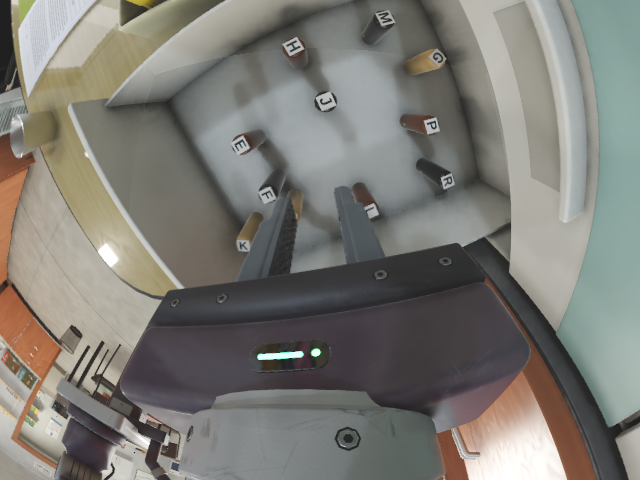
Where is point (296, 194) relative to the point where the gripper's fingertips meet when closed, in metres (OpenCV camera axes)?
(-0.020, -0.021, 0.061)

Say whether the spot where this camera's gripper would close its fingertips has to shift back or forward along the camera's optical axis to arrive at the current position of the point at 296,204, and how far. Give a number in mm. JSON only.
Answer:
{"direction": "forward", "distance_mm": 40}

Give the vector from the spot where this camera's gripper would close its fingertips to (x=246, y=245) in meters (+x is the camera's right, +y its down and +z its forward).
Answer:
(-0.067, 0.031, 0.043)

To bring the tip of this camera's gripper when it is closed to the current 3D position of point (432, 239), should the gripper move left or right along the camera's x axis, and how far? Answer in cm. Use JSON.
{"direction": "right", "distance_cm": 10.8}

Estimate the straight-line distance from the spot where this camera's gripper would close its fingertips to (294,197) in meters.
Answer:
0.059

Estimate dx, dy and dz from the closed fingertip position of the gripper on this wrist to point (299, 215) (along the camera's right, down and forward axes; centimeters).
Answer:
(-1.4, 0.4, 3.1)

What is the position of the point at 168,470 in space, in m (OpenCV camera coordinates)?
(-3.267, 4.971, 2.805)

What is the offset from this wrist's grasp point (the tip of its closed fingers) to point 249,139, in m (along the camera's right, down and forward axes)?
(-0.053, -0.055, -0.004)

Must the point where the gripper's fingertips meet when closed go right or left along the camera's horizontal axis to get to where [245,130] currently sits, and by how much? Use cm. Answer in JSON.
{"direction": "left", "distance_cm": 7.4}

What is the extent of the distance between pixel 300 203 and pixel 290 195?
0.017 m

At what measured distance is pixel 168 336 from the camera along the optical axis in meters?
0.060

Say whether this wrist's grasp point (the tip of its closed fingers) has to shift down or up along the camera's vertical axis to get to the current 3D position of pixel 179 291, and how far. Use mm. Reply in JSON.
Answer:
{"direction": "down", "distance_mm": 45}

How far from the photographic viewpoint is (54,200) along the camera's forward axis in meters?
0.980

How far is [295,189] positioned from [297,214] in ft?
0.185

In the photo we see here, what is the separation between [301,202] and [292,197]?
0.011 m

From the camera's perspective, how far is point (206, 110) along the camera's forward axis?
0.701 feet

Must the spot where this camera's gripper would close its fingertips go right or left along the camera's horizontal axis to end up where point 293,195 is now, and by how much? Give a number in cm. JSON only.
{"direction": "left", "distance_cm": 2.3}

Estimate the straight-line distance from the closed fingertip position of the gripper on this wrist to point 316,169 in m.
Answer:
0.083

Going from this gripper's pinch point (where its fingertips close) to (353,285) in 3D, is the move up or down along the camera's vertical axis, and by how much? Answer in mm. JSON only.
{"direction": "down", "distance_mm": 38}

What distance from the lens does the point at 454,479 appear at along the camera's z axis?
2.742 feet
